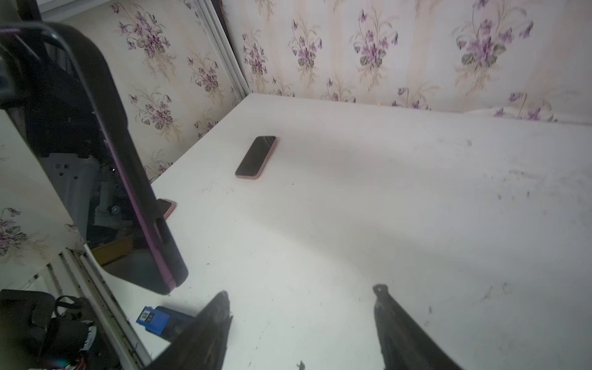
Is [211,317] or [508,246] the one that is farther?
[508,246]

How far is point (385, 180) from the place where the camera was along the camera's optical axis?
42.7 centimetres

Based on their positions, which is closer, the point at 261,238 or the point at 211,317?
the point at 211,317

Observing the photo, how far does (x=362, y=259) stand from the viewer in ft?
1.125

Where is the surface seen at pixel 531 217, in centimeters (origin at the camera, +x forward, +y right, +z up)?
(31.8, 35.5, -5.0)

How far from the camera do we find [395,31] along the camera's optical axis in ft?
1.637

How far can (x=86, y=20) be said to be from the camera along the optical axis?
50.1 cm

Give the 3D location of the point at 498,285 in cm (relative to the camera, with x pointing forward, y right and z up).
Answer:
(27.9, 26.7, -12.9)

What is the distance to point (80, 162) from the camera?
11.2 centimetres

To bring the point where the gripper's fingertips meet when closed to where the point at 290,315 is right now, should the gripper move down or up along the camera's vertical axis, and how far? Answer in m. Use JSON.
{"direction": "down", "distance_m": 0.141}

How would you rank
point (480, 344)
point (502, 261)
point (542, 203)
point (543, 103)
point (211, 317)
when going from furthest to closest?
point (543, 103) > point (542, 203) > point (502, 261) > point (480, 344) > point (211, 317)

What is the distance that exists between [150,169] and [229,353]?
60.8 cm

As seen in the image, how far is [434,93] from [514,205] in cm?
31.4

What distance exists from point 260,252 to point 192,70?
0.657 meters

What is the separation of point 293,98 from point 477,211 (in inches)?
23.86

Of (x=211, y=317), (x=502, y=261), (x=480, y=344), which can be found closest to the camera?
(x=211, y=317)

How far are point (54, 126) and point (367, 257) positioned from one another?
0.363m

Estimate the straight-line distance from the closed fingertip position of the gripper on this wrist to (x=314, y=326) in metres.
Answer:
0.256

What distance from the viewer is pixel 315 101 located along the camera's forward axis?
693mm

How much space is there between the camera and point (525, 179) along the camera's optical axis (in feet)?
1.168

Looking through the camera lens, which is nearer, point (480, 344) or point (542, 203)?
point (480, 344)

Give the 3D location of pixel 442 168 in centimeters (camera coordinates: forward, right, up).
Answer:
(41.1, 28.2, 2.6)

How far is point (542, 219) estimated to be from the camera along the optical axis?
312 millimetres

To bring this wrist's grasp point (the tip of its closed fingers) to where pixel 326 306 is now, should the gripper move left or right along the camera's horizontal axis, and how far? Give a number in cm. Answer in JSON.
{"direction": "right", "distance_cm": 4.2}

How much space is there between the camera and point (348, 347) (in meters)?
0.279

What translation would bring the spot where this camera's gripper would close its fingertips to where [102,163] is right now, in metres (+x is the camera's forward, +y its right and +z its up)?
(0.011, -0.100, 0.060)

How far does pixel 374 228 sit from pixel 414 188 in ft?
0.370
